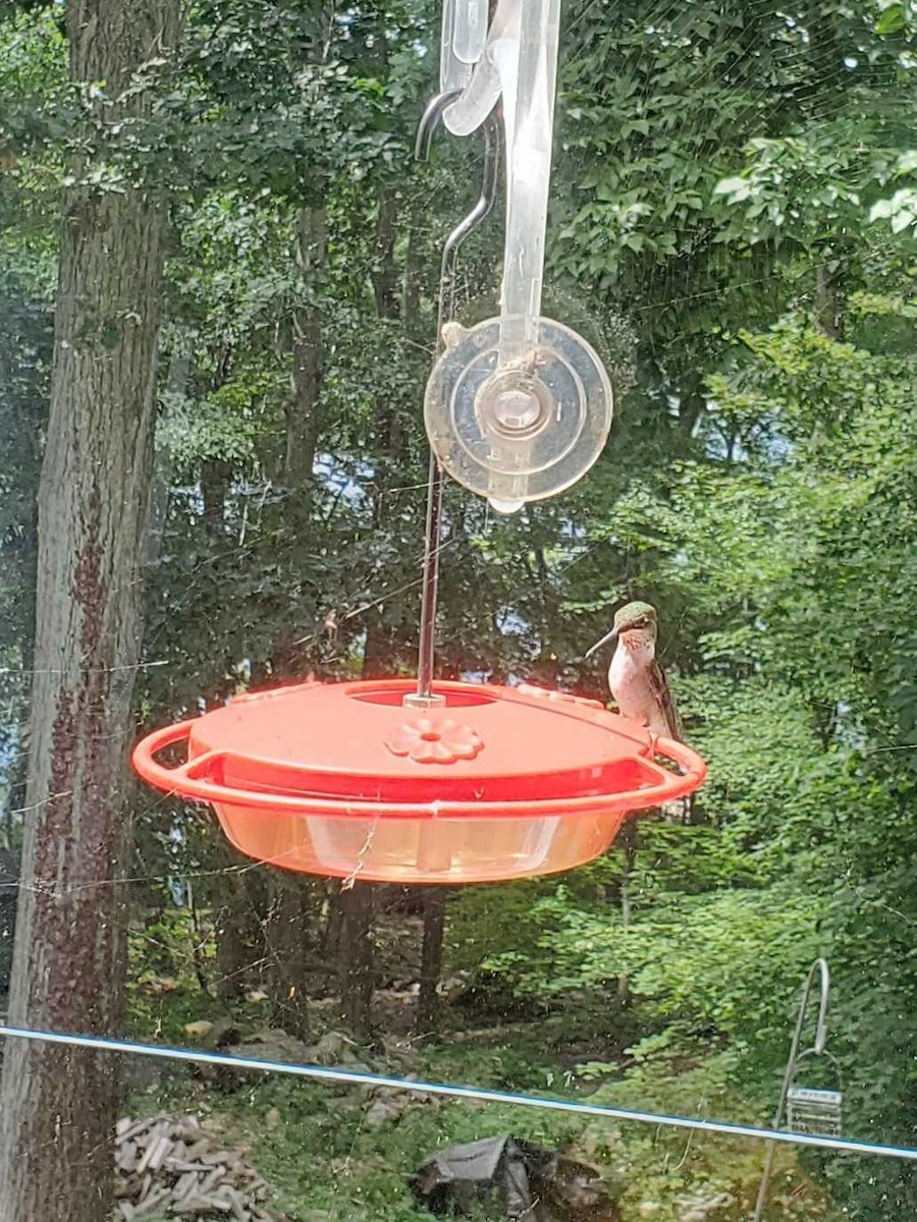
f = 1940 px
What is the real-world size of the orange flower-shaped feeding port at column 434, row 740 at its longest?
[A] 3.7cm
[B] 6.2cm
A
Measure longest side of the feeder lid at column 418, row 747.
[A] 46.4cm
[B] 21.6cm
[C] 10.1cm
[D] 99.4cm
B
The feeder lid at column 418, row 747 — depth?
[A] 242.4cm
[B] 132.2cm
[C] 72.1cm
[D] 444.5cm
C
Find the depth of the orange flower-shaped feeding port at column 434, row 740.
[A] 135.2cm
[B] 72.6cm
B
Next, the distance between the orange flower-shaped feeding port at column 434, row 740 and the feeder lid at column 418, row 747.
0.8cm
